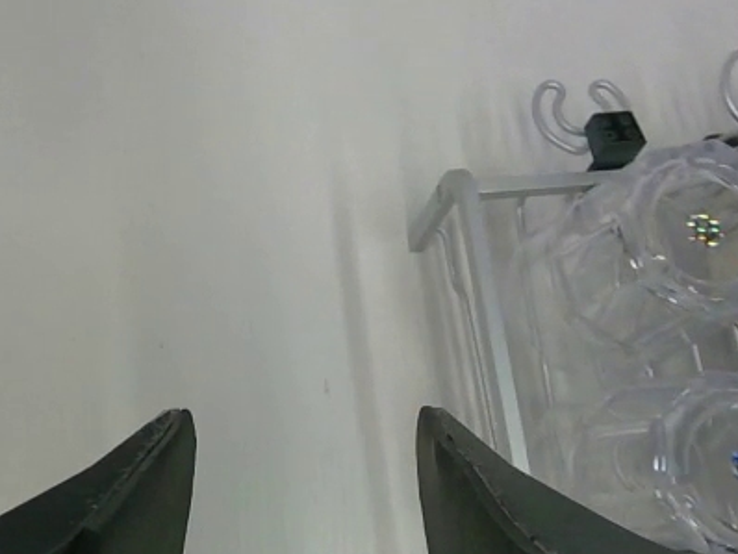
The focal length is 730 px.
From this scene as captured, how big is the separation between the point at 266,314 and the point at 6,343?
133 millimetres

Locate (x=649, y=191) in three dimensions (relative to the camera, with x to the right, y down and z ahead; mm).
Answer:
(98, -29, 267)

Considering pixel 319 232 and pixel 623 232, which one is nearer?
pixel 623 232

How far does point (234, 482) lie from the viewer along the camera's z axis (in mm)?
344

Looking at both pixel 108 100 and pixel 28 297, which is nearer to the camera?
pixel 28 297

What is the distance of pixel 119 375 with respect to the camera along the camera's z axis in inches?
13.86

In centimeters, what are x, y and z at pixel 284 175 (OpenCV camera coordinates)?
(-4.7, -5.5, 39.7)

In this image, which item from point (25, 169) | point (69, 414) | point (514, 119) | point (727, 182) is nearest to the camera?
point (727, 182)

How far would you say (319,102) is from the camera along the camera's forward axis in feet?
1.355

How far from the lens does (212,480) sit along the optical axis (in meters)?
0.343

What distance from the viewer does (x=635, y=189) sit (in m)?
0.265

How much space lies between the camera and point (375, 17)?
0.435 meters

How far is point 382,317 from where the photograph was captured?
0.380m

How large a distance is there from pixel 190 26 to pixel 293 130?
0.088 metres

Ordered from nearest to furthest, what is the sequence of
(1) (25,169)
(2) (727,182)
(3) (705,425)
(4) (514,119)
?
(3) (705,425) < (2) (727,182) < (1) (25,169) < (4) (514,119)

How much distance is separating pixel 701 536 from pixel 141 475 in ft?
0.659

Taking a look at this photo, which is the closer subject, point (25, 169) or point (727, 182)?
point (727, 182)

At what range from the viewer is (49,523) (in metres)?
0.082

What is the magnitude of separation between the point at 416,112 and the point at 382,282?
0.103 m

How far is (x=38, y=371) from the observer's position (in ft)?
1.139

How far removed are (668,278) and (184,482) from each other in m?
0.193

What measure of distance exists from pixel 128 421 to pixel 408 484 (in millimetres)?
142

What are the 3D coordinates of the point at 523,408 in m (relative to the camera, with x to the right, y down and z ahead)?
(0.078, 0.067, 0.373)
